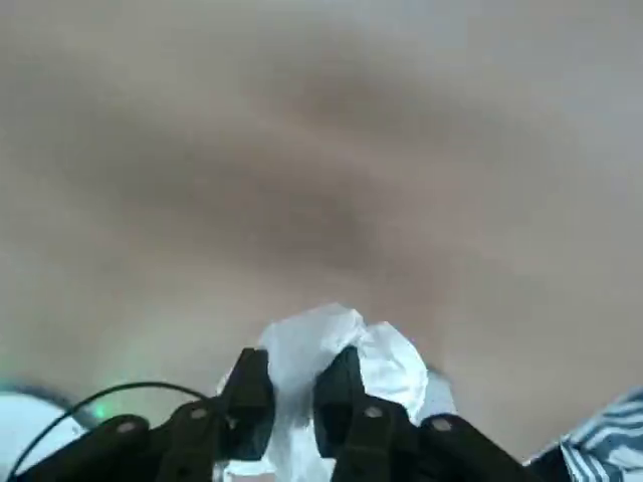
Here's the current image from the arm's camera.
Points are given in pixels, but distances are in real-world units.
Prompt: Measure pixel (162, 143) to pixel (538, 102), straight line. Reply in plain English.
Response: I get 30 cm.

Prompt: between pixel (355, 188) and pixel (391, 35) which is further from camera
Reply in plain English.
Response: It would be pixel (355, 188).

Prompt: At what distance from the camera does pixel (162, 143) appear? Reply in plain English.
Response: Estimated at 32 cm.

